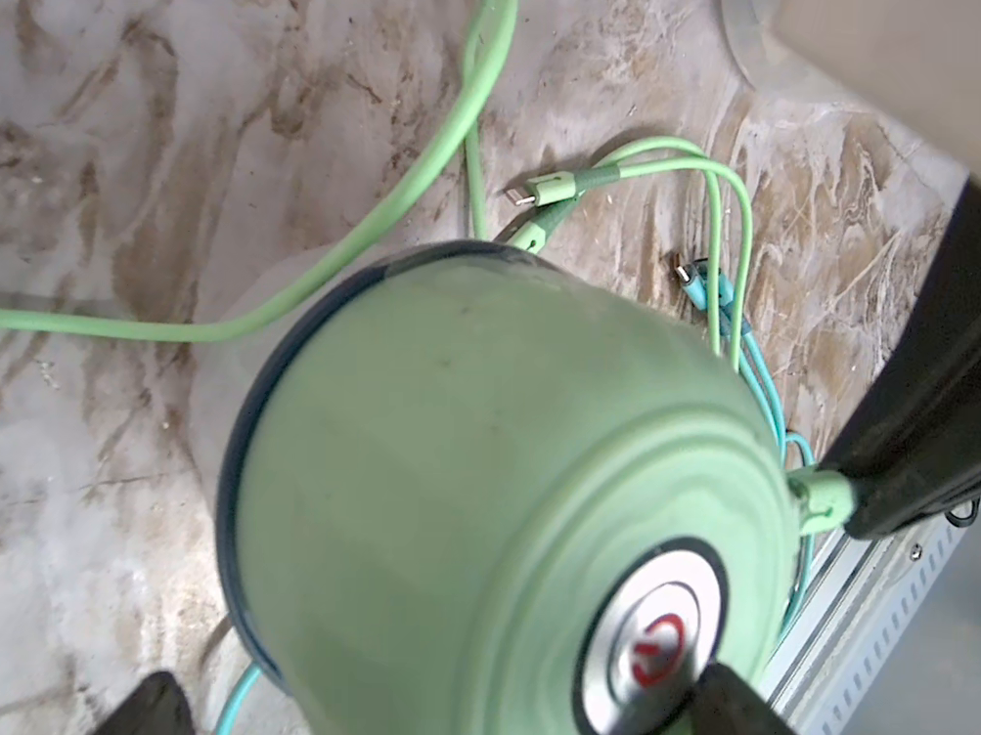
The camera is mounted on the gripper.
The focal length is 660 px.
does the round silvery button seen at 644,634 fall within 8 centimetres of gripper tips
[A] Yes
[B] No

A

